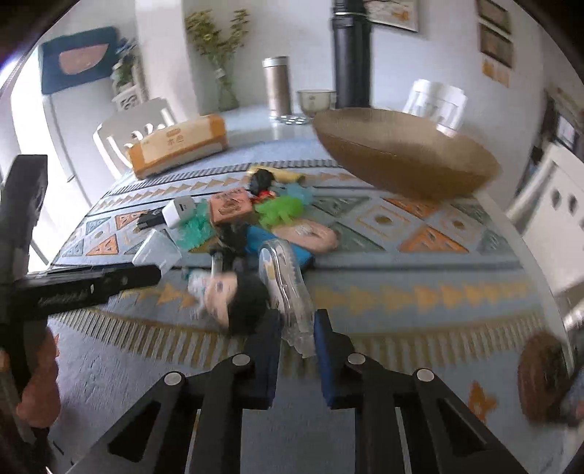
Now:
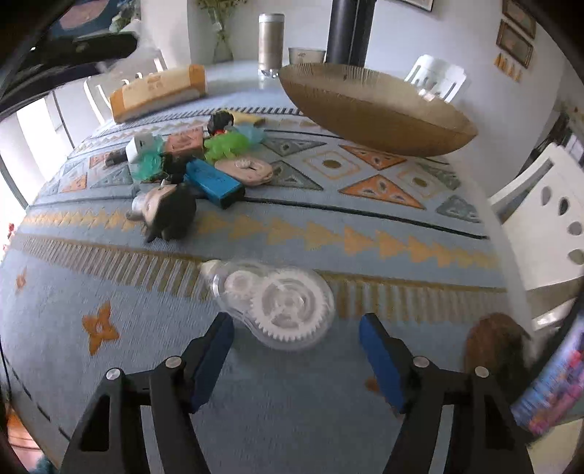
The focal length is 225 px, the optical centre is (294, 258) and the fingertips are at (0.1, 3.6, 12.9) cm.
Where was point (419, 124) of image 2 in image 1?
[455, 173]
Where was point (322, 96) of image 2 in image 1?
[362, 150]
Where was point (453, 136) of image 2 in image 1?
[483, 179]
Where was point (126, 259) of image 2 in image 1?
[197, 340]
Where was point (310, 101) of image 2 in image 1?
[351, 155]
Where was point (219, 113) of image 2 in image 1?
[260, 171]
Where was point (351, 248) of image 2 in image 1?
[423, 305]
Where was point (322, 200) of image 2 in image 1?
[387, 260]
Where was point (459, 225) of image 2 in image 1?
[498, 260]
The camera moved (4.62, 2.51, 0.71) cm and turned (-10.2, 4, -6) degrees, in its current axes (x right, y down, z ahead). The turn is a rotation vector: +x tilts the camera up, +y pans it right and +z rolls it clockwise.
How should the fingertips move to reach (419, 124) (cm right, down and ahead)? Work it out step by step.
Match in image 1: (455, 173)
Lens distortion: too large to triangulate
Depth ~ 14.3 cm
Right of the camera ~ 10.6 cm
Down from the camera ~ -11.4 cm
Offset = (right, down, depth) - fingertips = (10.6, -11.4, 14.3) - (0.1, 3.6, 12.9) = (10.5, -15.0, 1.4) cm
Between the fingers? no
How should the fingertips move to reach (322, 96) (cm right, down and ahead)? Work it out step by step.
Match in image 1: (362, 150)
Lens distortion: too large to triangulate
Depth ~ 16.0 cm
Right of the camera ~ 2.4 cm
Down from the camera ~ -14.4 cm
Offset = (right, down, depth) - fingertips = (2.4, -14.4, 16.0) - (0.1, 3.6, 12.9) = (2.3, -18.0, 3.1) cm
Between the fingers? no
